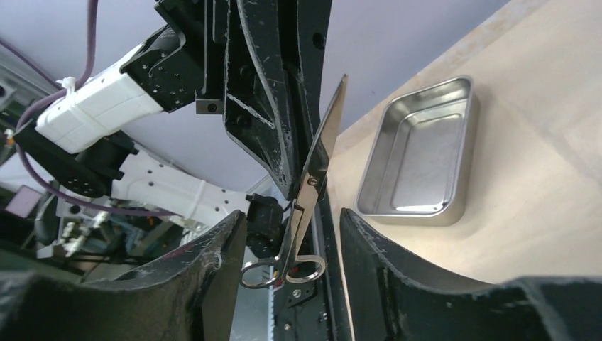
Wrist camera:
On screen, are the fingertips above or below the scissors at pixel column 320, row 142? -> Below.
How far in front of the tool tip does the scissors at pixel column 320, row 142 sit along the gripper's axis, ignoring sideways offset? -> 1.6 cm.
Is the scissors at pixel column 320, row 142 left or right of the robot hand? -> Right.
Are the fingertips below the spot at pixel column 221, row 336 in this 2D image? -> Nope.
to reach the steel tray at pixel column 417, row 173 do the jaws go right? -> Yep.
